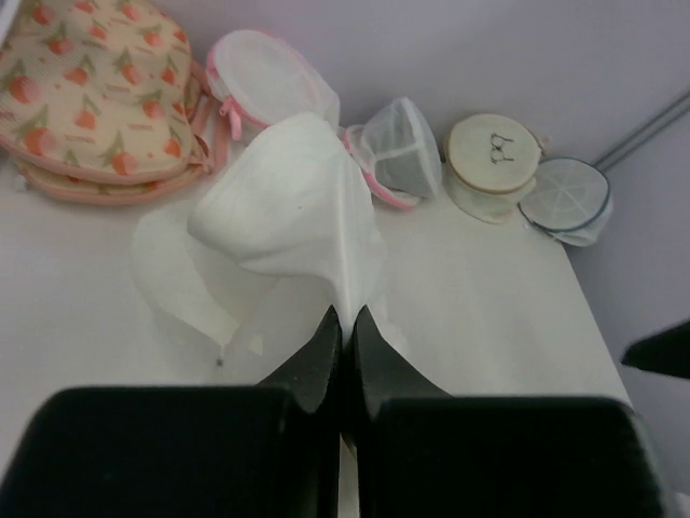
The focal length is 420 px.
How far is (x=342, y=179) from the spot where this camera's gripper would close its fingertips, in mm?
50

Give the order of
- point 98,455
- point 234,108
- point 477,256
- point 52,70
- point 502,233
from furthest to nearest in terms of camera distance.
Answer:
point 502,233 → point 477,256 → point 234,108 → point 52,70 → point 98,455

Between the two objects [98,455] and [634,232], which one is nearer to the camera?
[98,455]

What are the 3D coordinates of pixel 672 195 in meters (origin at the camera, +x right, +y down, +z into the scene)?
(0.582, -0.118, 0.757)

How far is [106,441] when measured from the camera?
0.033 m

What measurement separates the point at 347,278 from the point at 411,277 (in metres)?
0.470

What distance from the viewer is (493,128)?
0.724 metres

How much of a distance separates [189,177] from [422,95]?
423mm

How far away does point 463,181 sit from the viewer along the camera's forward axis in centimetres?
71.4

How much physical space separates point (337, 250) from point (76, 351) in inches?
12.75

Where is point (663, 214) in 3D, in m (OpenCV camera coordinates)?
(0.573, -0.085, 0.766)

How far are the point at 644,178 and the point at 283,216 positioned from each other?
35.02 inches

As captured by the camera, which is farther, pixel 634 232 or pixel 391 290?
pixel 634 232

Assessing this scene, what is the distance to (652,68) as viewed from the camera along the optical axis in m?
0.691

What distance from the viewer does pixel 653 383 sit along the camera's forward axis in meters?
0.736

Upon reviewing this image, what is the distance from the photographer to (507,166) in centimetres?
70.4

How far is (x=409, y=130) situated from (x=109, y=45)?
14.73 inches

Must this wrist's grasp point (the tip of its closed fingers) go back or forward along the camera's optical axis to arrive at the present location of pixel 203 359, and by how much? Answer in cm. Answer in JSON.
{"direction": "forward", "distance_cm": 25.6}

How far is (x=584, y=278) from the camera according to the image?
0.885 meters

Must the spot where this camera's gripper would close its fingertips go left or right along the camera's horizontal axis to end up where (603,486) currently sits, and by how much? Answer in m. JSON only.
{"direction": "right", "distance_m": 0.020}

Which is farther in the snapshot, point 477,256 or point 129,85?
point 477,256

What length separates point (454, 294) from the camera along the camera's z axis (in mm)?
627

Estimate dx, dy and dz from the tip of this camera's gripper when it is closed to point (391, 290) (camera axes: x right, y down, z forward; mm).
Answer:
(57, 22, 422)

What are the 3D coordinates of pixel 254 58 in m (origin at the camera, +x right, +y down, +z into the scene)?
(-0.125, -0.263, 0.546)

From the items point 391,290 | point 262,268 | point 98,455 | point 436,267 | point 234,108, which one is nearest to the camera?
point 98,455

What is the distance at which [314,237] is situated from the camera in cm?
15.1
